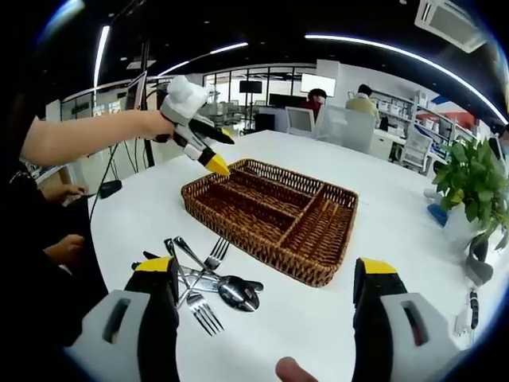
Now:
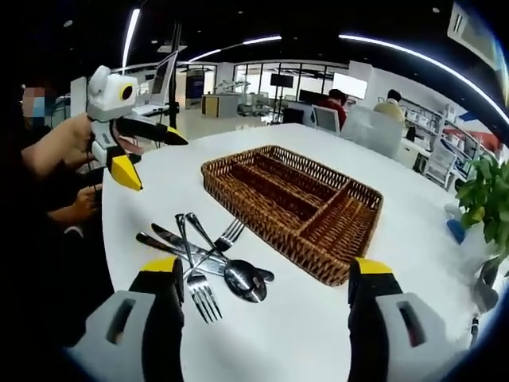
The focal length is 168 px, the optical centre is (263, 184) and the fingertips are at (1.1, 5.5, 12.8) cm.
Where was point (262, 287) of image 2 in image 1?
[254, 297]
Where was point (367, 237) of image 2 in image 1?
[345, 238]
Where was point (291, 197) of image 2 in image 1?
[269, 210]
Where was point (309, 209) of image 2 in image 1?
[287, 219]
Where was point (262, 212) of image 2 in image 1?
[243, 229]
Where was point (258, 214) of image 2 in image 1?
[240, 230]
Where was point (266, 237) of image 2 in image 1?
[251, 251]
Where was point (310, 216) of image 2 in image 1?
[288, 226]
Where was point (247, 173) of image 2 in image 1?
[225, 191]
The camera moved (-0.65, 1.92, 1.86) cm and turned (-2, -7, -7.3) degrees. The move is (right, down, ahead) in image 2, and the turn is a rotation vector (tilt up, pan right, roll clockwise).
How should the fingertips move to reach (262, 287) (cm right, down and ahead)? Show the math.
Match in image 1: (254, 297)
Lens distortion: too large to triangulate
Depth by eye ≈ 18.6 cm
Right of the camera ≈ -0.1 cm
Down from the camera ≈ 13.1 cm
From the fingertips = (right, down, depth) - fingertips = (-0.1, 13.1, 18.6) - (1.1, 5.5, 12.8) = (-1.2, 7.6, 5.8) cm
Between the fingers? no
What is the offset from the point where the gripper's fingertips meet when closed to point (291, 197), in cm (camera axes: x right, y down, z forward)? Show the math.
Match in image 1: (269, 210)
Lens distortion: small
Corrected for the turn = (269, 210) rotated by (2, 7, 7.3) degrees = (287, 206)
Disparity in y = 206 - 197 = 9 px, too small to triangulate
Depth by eye ≈ 30.6 cm
Right of the camera = (x - centre x) × depth / focal length = (291 - 263) × 30.6 / 168 = 5.1 cm
Down from the camera = (y - centre y) × depth / focal length = (197 - 184) × 30.6 / 168 = 2.4 cm
From the fingertips = (right, down, depth) - fingertips = (5.1, 2.4, 30.6) - (1.1, 5.5, 12.8) = (4.0, -3.1, 17.8) cm
Between the fingers? no
